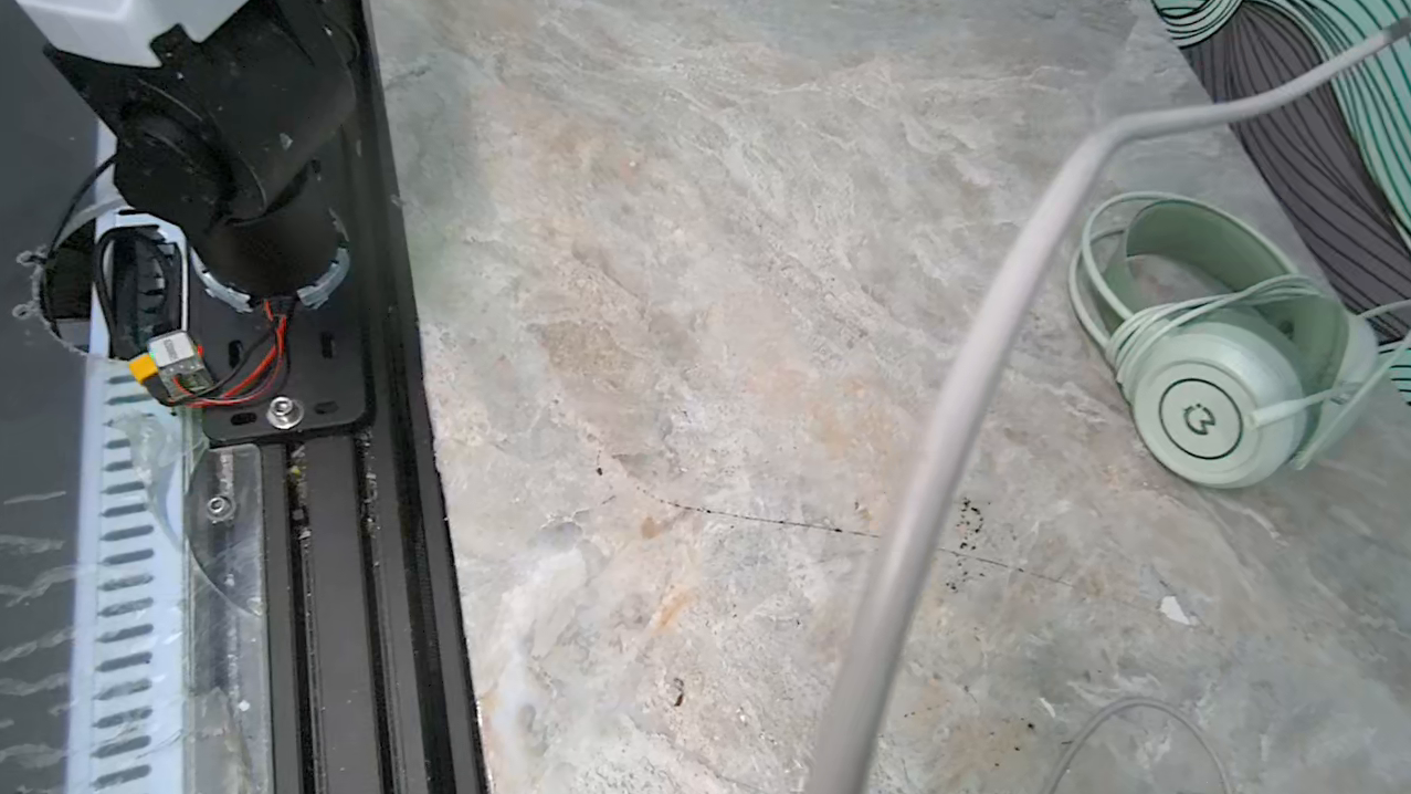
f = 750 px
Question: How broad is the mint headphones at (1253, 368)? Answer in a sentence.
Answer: The mint headphones at (1253, 368) is approximately 20.3 centimeters in width.

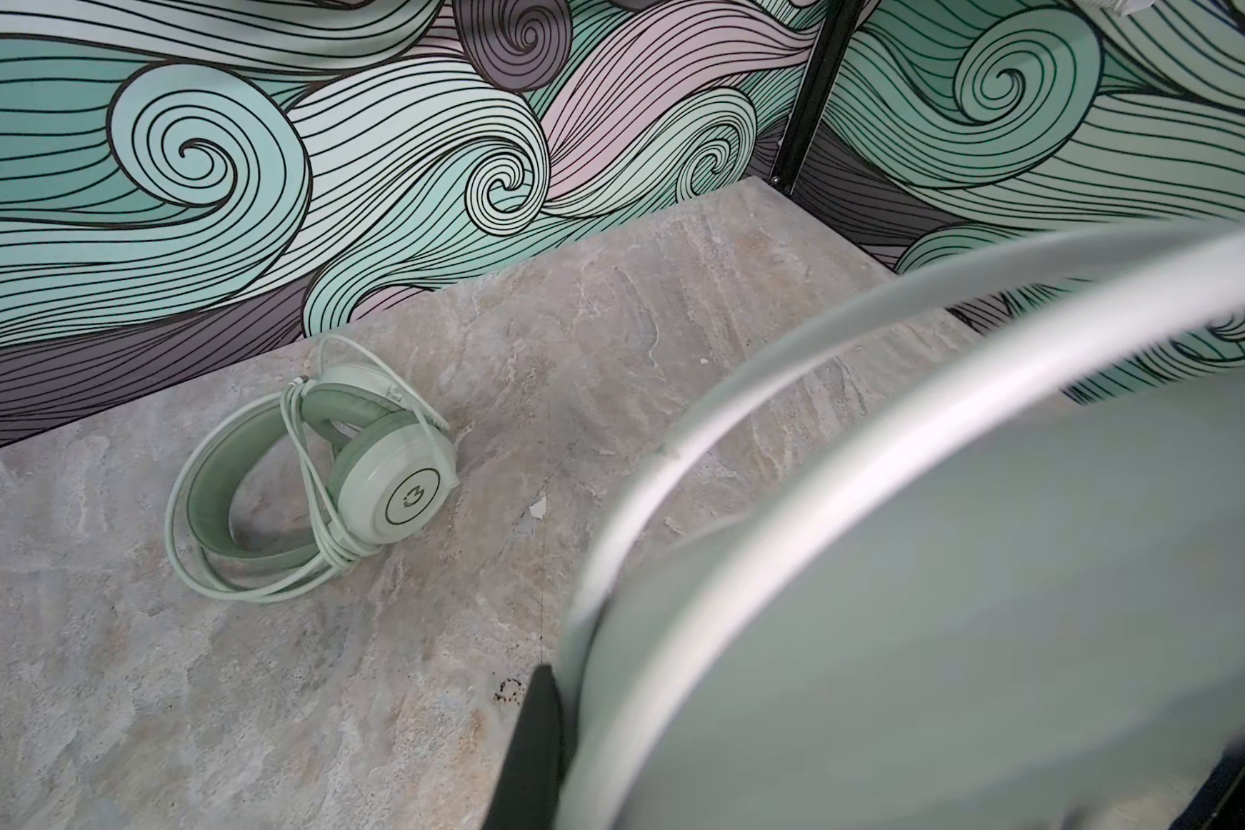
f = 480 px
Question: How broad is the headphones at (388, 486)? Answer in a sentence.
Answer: The headphones at (388, 486) is approximately 24.5 centimeters in width.

